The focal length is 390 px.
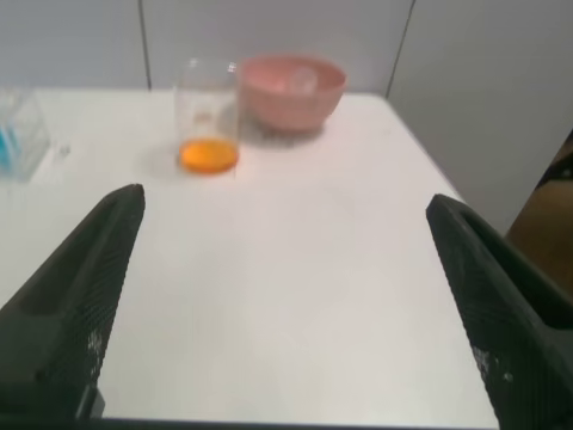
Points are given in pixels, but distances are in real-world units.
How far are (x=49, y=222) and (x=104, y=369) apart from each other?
176mm

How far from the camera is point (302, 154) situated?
495 mm

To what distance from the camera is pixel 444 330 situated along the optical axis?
0.317 metres

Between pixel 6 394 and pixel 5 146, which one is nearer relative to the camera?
pixel 6 394

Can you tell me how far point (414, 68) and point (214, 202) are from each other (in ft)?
1.456

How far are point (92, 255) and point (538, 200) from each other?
2.013 metres

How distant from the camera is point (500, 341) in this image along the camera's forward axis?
0.088 metres

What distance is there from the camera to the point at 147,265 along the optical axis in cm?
33.2

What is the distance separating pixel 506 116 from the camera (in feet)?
2.459

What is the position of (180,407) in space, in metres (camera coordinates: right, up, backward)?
(-0.069, -0.126, -0.246)

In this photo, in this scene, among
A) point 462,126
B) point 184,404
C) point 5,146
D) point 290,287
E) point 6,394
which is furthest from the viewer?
point 462,126

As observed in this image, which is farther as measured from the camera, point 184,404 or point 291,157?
point 291,157

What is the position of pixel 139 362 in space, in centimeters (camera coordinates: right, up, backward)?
(-10.5, -10.5, -26.6)

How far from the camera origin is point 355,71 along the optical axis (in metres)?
0.645

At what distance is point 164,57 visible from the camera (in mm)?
581

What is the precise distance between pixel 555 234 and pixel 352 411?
1.652 meters

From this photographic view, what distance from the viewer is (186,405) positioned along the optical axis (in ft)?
0.814

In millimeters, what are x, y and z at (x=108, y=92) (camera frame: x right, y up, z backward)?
(-276, 190, -578)

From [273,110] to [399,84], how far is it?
296mm

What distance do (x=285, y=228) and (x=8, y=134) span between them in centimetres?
30.9

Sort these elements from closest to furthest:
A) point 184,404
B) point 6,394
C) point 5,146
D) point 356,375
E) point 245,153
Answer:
point 6,394, point 184,404, point 356,375, point 5,146, point 245,153

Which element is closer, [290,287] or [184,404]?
[184,404]

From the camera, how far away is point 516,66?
2.249ft
